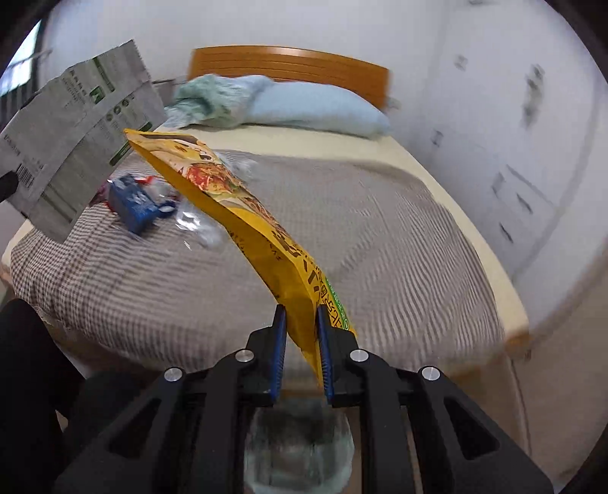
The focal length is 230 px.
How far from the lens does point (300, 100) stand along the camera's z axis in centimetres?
120.1

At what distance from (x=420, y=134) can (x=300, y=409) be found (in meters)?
2.298

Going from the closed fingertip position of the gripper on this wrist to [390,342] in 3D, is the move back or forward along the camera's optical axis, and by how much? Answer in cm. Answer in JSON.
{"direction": "forward", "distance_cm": 22.0}

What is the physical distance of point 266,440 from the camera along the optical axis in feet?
1.560

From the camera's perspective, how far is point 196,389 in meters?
0.066

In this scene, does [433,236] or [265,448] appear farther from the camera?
[433,236]

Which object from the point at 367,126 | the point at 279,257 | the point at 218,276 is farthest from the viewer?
the point at 367,126

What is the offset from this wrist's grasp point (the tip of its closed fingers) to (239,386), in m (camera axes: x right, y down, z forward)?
(-0.023, 0.010, -0.060)

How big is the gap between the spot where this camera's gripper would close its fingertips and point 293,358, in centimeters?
24.4

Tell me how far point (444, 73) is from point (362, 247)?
6.721ft

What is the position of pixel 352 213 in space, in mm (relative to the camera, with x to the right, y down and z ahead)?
(137, -105, 632)

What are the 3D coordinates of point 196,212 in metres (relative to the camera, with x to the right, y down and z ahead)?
(-0.255, -0.094, 0.519)

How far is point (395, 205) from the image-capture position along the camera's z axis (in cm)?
71.5

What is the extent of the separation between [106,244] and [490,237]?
1.625 metres

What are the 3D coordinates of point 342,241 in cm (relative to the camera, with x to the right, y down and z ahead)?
(9.3, -2.5, 53.6)

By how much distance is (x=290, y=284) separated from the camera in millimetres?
128

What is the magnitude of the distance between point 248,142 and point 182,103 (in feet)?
1.889

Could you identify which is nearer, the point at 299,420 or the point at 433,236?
the point at 299,420

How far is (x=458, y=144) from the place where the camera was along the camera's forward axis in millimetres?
1292

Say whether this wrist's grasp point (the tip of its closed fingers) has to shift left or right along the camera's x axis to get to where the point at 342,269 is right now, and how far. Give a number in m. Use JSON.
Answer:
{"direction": "right", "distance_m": 0.079}

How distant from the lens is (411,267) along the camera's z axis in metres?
0.504

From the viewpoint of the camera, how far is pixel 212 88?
0.956 metres

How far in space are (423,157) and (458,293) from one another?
1.783m

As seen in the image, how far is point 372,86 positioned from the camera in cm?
158.9

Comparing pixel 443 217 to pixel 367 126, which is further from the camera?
pixel 367 126

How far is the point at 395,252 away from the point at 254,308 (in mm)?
359

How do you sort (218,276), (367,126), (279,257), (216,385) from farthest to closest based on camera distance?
(367,126) > (218,276) > (279,257) > (216,385)
